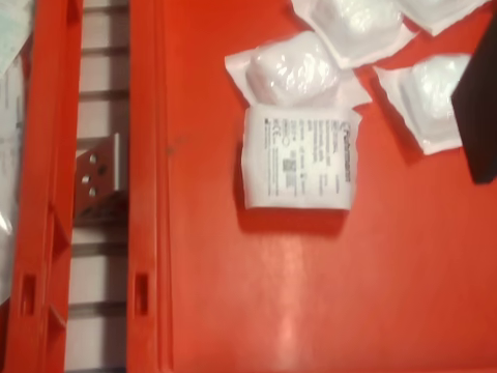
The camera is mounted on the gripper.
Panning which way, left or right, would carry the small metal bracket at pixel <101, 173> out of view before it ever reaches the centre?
Right.

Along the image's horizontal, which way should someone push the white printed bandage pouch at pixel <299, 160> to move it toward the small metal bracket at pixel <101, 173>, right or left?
Left.

